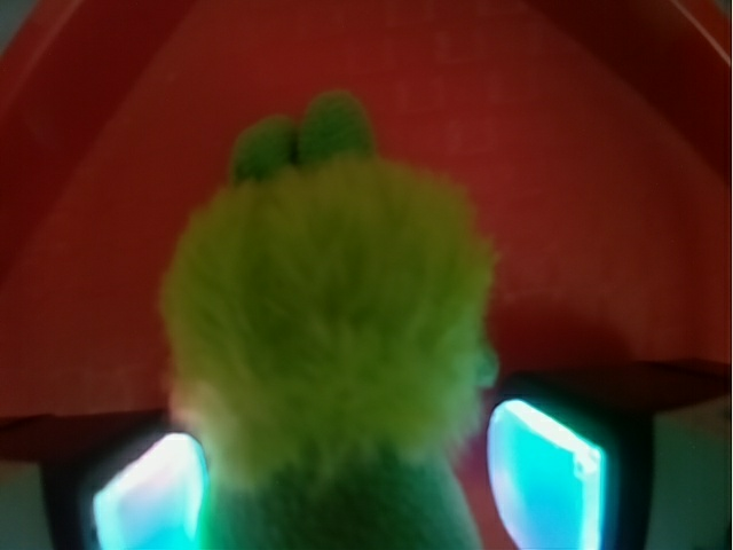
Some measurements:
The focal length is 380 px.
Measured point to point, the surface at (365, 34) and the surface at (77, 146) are 2.4 inches apart.
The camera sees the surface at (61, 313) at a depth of 3.0 inches.
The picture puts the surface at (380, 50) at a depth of 2.8 inches.
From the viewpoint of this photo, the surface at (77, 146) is 2.8 inches away.
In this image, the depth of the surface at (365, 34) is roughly 2.8 inches.
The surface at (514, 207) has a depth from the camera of 2.7 inches.
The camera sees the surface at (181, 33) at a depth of 2.8 inches.
